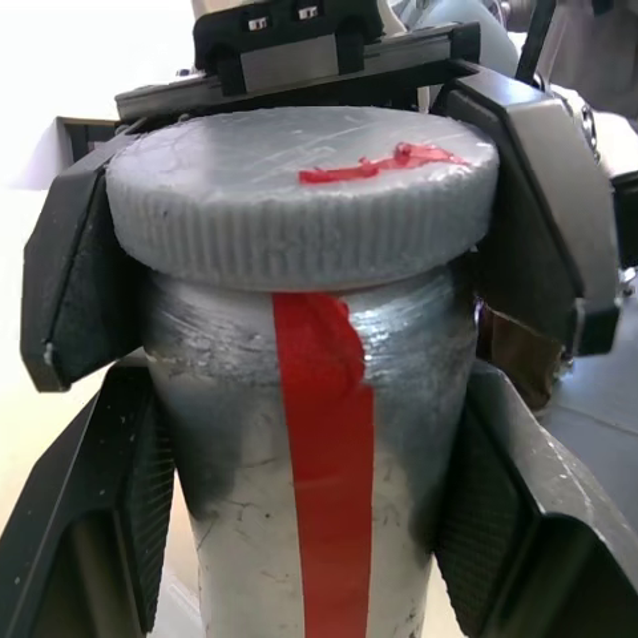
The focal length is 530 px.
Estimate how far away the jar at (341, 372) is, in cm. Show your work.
Physical span: about 4.0 cm
Edge pixels: (152, 372), (468, 372)
Apparent span = 468 - 152 = 316 px
Distance = focal length * physical span / apparent span = 530 * 4.0 / 316 = 6.7 cm
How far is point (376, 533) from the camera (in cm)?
6.8
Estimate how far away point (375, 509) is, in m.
0.07
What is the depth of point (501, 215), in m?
0.06
